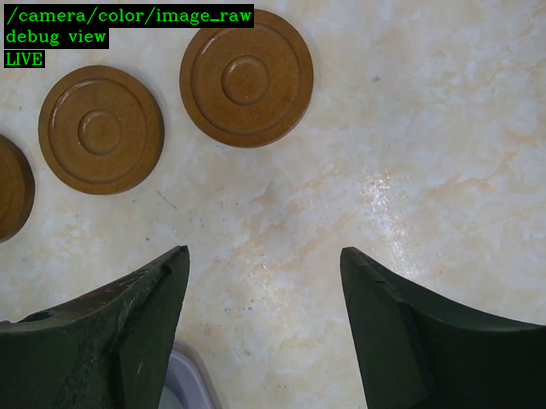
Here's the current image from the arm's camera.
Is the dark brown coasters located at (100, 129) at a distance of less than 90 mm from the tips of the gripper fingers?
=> Nope.
